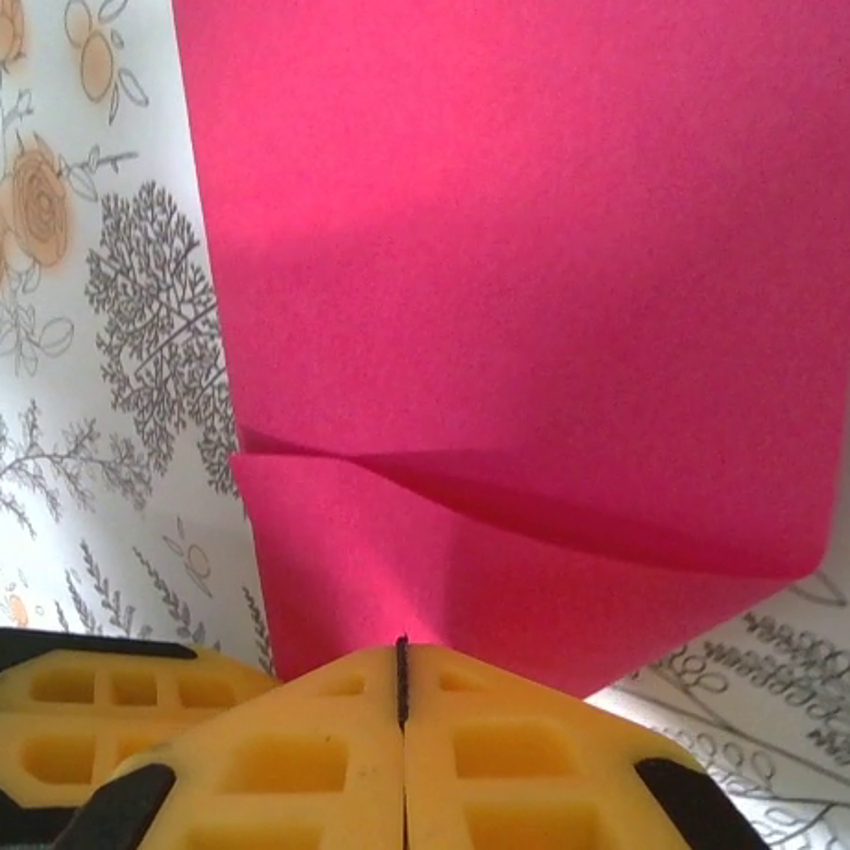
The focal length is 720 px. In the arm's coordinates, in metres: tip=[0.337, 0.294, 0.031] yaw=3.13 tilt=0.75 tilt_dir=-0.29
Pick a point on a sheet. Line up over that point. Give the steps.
Sheet: at (536, 241)
Spot straight below the gripper: (474, 630)
Gap right in the image ~ 0.007 m
Gap up in the image ~ 0.055 m
Image right, in the arm's axes = (cos(yaw), sin(yaw)) = (cos(3.13), sin(3.13)) = (-1.000, 0.012)
Image up, in the arm's axes = (-sin(yaw), cos(yaw)) = (-0.012, -1.000)
Move = gap right * image right + gap up * image up = 0.007 * (-1.000, 0.012) + 0.055 * (-0.012, -1.000) = (-0.008, -0.055) m
Target = tip + move = (0.337, 0.294) + (-0.008, -0.055) = (0.329, 0.239) m
Length of the move = sqrt((-0.008)**2 + (-0.055)**2) = 0.056 m
Lined up before moving (within 0.02 m)? 0.056 >= 0.02, so no
